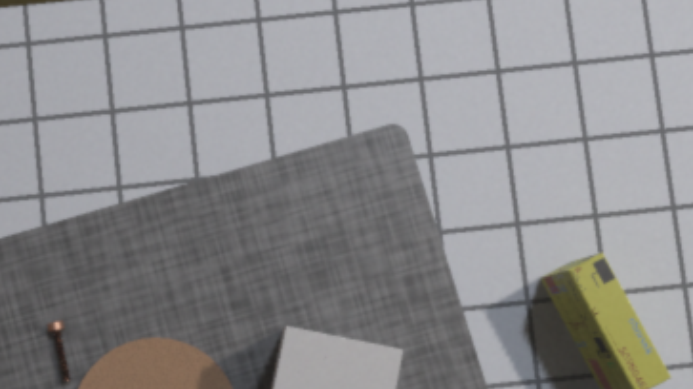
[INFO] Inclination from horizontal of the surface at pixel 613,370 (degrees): 89°
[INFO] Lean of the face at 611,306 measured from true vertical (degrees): 90°
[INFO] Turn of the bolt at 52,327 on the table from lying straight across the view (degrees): 77°
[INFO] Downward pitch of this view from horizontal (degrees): 80°
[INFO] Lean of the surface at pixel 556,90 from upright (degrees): 90°
